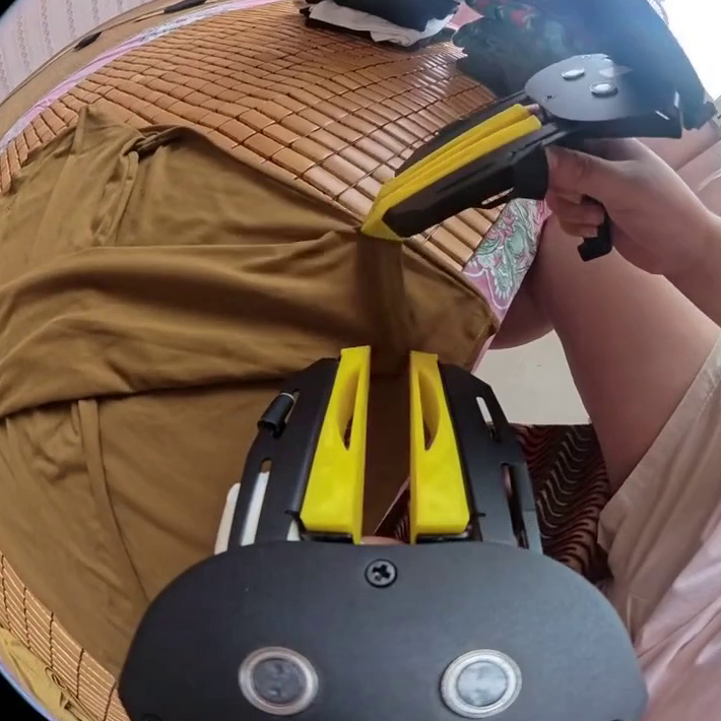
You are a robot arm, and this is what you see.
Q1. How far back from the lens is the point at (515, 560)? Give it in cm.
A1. 4.5 cm

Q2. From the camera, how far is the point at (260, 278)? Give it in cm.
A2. 17.7 cm

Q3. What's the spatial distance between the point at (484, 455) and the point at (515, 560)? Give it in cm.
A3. 3.3 cm

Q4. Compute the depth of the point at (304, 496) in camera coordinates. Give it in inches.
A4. 2.7 in

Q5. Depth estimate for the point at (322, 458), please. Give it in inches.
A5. 3.0 in

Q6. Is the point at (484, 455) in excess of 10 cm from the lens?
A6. no

